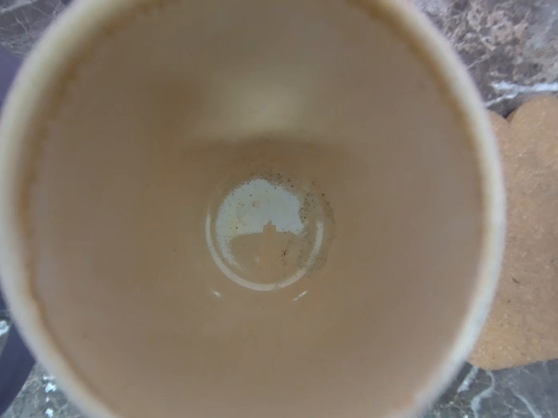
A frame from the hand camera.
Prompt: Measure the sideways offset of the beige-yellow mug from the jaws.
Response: left 1.1 centimeters

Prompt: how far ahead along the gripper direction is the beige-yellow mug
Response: ~6.1 centimeters

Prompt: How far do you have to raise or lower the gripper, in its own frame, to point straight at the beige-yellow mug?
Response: up 4.5 centimeters

